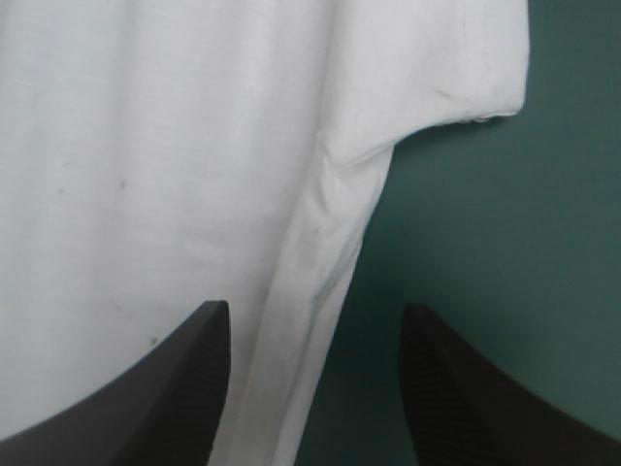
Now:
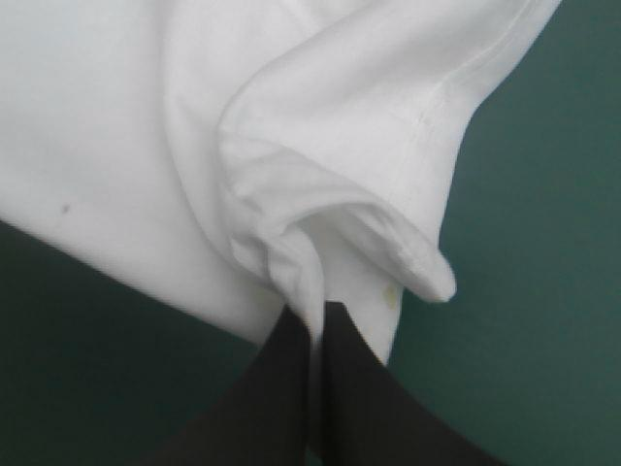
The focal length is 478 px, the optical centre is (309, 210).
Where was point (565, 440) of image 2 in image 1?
out of view
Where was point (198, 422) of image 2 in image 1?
on the gripper
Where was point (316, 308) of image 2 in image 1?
moved
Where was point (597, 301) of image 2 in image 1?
out of view
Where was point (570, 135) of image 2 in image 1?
out of view
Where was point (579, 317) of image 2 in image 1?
out of view
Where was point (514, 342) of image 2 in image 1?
out of view
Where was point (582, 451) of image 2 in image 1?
out of view
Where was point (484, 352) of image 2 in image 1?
out of view
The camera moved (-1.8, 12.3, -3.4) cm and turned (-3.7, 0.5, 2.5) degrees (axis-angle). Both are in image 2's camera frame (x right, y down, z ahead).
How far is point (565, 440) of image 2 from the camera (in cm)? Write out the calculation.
Same point in image 1: out of view, so can't triangulate
Estimated depth: about 19.3 cm
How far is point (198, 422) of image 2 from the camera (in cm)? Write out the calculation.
Same point in image 1: it moves with the camera, so can't triangulate
Estimated depth: about 7.0 cm
